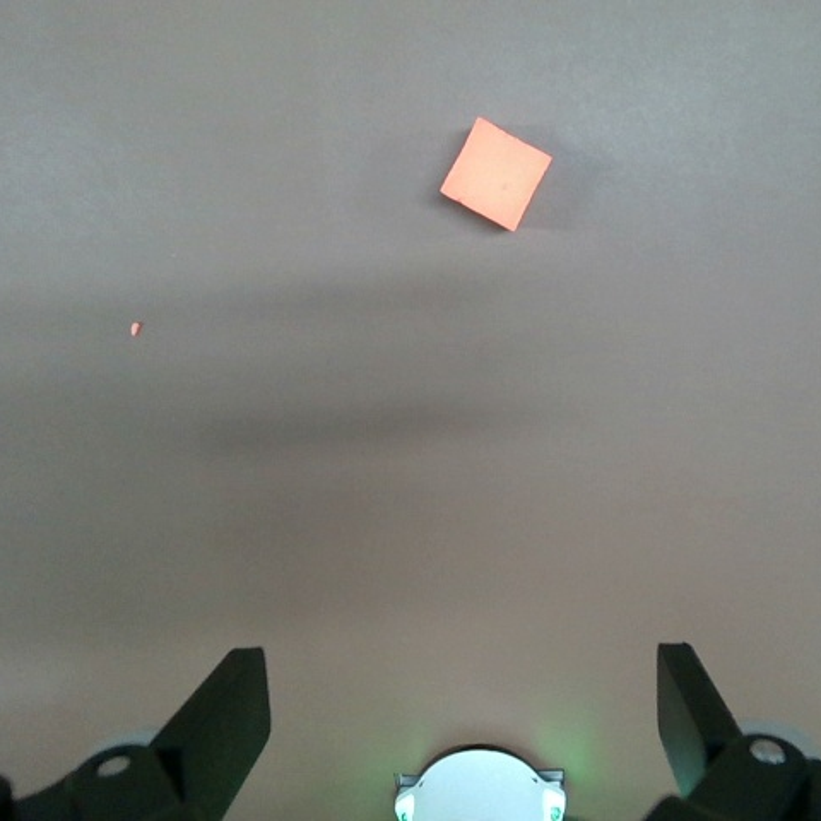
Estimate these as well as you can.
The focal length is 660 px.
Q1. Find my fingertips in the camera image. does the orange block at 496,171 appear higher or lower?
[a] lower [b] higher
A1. b

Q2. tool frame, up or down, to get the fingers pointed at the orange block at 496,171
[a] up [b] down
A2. a

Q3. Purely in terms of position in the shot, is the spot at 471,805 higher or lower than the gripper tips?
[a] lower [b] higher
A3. a

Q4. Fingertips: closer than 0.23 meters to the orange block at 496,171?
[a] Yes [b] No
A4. b

